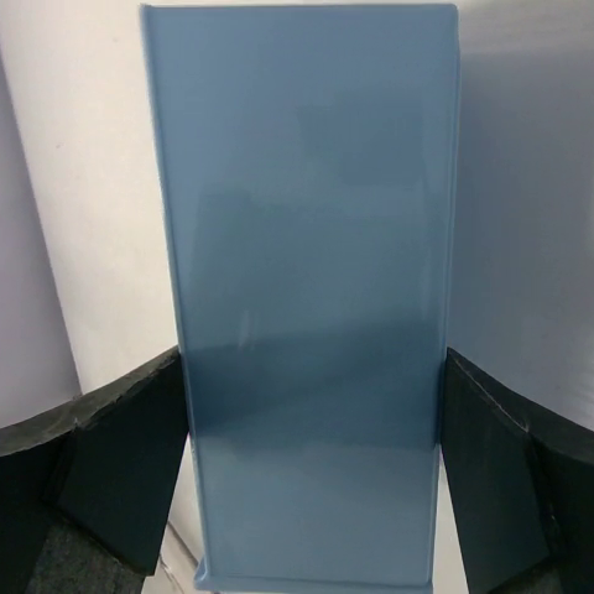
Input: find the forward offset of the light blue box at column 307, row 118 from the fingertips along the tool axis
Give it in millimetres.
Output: 21 millimetres
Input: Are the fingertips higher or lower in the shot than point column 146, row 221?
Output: lower
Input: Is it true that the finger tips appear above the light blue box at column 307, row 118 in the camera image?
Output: no
